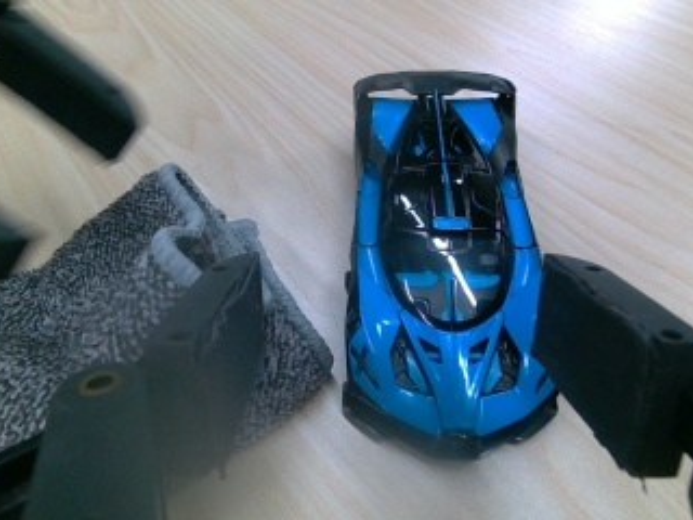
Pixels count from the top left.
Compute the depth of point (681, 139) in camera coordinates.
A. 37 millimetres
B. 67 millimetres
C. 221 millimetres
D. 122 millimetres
C
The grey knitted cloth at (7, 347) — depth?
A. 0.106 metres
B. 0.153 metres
B
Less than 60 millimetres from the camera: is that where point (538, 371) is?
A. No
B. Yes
A
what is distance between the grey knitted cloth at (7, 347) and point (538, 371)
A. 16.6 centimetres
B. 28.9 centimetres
A
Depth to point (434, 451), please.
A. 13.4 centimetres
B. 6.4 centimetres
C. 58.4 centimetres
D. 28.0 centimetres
A
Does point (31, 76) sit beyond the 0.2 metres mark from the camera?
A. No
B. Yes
A
